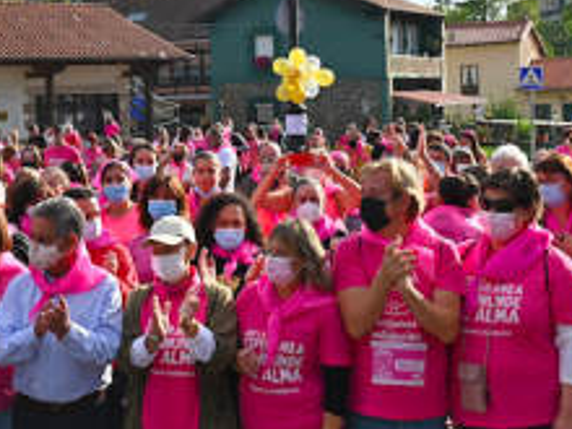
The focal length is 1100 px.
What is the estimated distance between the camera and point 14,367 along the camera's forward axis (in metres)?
4.62

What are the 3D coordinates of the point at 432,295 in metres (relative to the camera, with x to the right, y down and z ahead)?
(0.55, 0.30, 4.39)

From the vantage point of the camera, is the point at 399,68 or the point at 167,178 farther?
the point at 399,68

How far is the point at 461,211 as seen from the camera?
5.30 m

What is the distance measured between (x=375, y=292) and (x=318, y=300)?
9.5 inches

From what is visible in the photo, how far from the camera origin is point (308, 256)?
4.36 metres

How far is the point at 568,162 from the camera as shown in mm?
5321

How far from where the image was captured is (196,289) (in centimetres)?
440

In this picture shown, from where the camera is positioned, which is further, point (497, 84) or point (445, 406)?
point (497, 84)

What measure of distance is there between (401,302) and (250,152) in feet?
36.7

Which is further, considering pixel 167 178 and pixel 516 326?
pixel 167 178

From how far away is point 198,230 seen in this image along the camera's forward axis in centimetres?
529

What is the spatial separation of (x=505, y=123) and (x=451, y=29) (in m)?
17.9

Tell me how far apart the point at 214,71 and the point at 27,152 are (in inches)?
1351

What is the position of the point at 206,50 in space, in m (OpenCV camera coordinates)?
(-4.43, -9.18, 61.54)

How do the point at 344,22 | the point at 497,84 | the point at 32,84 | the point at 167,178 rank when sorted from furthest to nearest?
1. the point at 497,84
2. the point at 344,22
3. the point at 32,84
4. the point at 167,178

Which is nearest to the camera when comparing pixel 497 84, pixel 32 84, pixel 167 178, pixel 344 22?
pixel 167 178

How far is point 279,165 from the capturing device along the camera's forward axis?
7.65 meters

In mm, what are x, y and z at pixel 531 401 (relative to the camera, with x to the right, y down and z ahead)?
(899, 696, 4399)

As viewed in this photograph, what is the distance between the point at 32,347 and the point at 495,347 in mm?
1793

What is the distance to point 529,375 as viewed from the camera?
440 centimetres

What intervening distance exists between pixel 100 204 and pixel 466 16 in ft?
232

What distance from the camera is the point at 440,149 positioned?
9.76 metres
